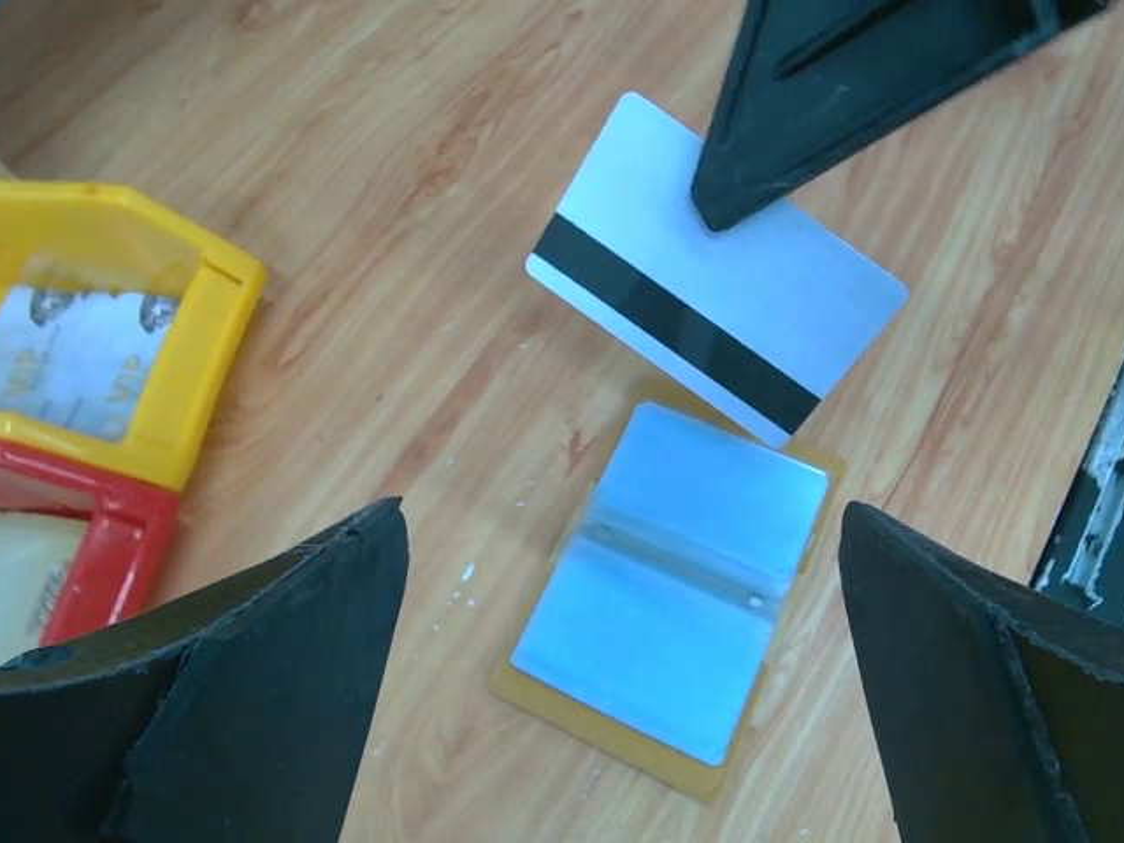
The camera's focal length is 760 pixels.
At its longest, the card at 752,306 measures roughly 8 cm.
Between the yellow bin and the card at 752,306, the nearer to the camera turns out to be the card.
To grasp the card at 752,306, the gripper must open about 4 cm.
